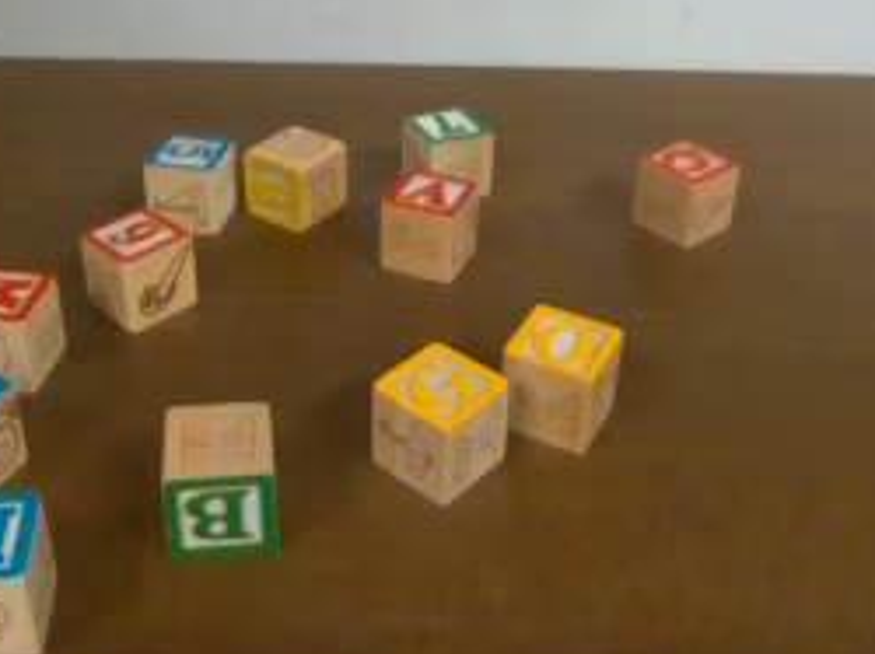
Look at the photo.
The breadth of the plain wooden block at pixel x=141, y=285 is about 4.0cm.
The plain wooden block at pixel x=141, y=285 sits 39.6cm from the camera.
